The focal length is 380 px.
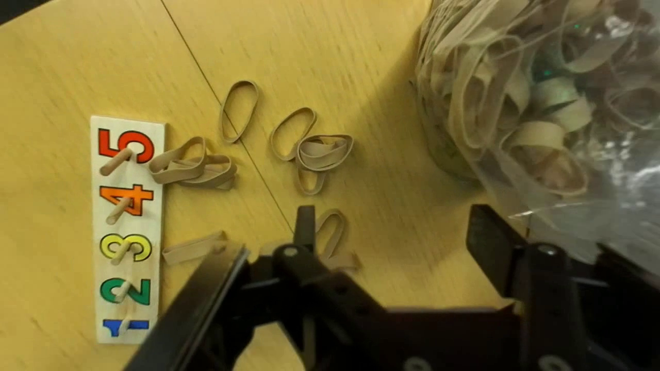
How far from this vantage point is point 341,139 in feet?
1.106

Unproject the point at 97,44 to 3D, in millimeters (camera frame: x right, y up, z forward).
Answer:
(-171, 105, 280)

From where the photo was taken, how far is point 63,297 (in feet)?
1.127

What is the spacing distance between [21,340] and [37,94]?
233 mm

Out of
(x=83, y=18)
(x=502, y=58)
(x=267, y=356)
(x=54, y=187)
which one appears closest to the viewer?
(x=502, y=58)

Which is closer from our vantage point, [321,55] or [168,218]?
[321,55]

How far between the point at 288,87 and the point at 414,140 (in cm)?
12.5

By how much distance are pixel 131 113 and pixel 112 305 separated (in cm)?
17.6

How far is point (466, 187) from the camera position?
1.232 ft

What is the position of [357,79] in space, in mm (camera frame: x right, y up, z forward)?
(24, 91, 321)

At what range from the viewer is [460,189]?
1.231 ft

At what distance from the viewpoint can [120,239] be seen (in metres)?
0.323

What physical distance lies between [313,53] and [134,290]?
262mm

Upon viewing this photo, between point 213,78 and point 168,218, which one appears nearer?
point 213,78

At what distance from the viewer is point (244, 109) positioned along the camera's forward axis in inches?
12.36

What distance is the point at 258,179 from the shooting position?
0.337 m

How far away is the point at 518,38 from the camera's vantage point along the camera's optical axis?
175 millimetres
